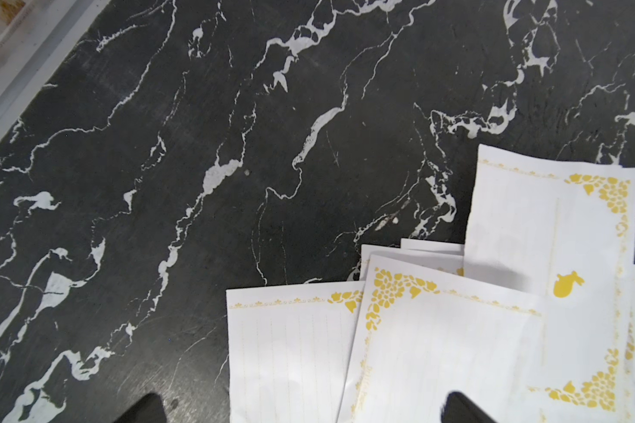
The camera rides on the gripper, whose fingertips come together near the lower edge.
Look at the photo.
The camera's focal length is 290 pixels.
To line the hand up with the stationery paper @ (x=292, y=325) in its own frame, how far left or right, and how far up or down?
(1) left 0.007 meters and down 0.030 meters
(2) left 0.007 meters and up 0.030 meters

1

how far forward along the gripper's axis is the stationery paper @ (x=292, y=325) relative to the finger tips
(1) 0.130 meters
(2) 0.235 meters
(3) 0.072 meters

3

